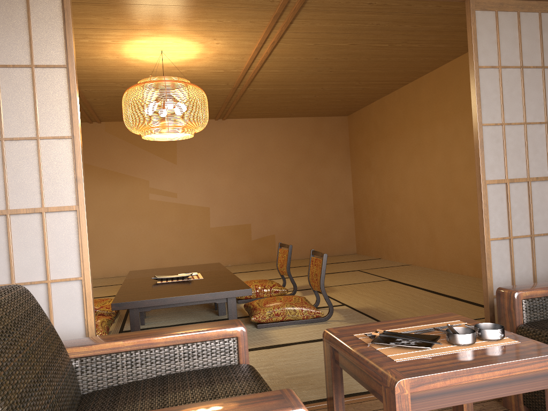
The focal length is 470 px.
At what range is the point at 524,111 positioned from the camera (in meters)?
2.49

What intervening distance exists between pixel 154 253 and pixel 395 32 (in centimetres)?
512

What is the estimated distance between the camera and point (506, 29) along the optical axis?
3.81m

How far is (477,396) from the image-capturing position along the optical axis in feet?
4.09

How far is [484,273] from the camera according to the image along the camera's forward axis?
2.44 m

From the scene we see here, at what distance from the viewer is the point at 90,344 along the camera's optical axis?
160 cm

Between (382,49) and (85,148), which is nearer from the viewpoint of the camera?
(382,49)

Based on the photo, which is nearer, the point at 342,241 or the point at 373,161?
the point at 373,161

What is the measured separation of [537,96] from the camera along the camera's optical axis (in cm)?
372

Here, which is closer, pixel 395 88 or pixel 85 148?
pixel 395 88

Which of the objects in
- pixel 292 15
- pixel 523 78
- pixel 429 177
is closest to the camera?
pixel 523 78

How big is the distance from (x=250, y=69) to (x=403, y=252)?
3468 mm

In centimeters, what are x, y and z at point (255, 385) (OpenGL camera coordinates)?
(-6, -52, -144)

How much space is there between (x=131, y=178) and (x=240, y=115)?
2052 mm

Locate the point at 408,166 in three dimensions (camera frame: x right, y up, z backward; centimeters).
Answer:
(187, 67, -663)

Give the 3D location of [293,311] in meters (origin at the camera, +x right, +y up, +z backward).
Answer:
(0.15, -0.76, -3.76)

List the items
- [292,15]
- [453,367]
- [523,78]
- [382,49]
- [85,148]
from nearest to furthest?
[453,367] < [523,78] < [292,15] < [382,49] < [85,148]

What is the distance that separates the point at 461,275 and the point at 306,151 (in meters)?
3.74

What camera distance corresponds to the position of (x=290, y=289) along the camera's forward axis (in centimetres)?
538

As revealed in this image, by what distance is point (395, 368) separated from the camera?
4.08 feet

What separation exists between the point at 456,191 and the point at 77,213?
15.4ft

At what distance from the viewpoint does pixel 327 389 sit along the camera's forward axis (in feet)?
5.51

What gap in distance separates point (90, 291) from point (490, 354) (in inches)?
59.8
